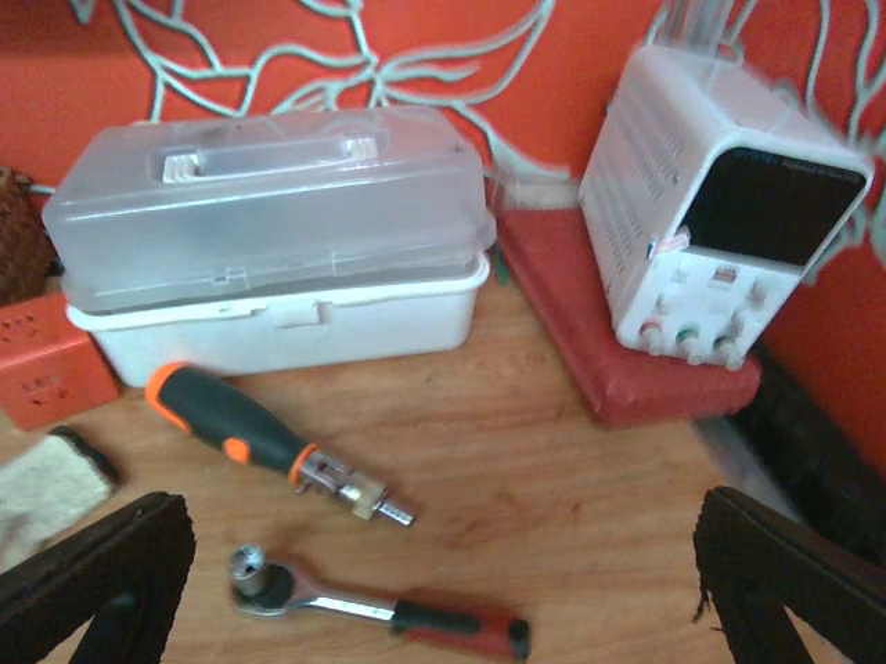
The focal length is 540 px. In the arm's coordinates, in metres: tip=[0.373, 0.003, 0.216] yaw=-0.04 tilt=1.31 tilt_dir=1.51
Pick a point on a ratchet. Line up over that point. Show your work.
Ratchet: at (269, 588)
Spot straight below the gripper: below the picture
Error right in the picture: about -0.080 m
Error up in the picture: about 0.063 m
Picture right, in the arm's axes = (cos(yaw), sin(yaw)) = (cos(-0.04), sin(-0.04)) = (0.999, -0.040)
Picture up, in the arm's axes = (-sin(yaw), cos(yaw)) = (0.040, 0.999)
Move = error right * picture right + error up * picture up = -0.080 * (0.999, -0.040) + 0.063 * (0.040, 0.999) = (-0.077, 0.066) m
New position = tip + move = (0.373, 0.003) + (-0.077, 0.066) = (0.296, 0.069) m
Distance to move = sqrt((-0.077)^2 + 0.066^2) = 0.101 m
Lined up already (within 0.02 m)? 0.101 >= 0.02, so no
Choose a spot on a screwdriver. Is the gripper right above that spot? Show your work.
Screwdriver: at (195, 400)
Spot straight below the gripper: below the picture
Error right in the picture: about -0.145 m
Error up in the picture: about 0.162 m
Picture right, in the arm's axes = (cos(yaw), sin(yaw)) = (cos(-0.04), sin(-0.04)) = (0.999, -0.040)
Picture up, in the arm's axes = (-sin(yaw), cos(yaw)) = (0.040, 0.999)
Move = error right * picture right + error up * picture up = -0.145 * (0.999, -0.040) + 0.162 * (0.040, 0.999) = (-0.138, 0.168) m
New position = tip + move = (0.373, 0.003) + (-0.138, 0.168) = (0.235, 0.171) m
Distance to move = sqrt((-0.138)^2 + 0.168^2) = 0.217 m
Lined up (within 0.02 m)? 0.217 >= 0.02, so no
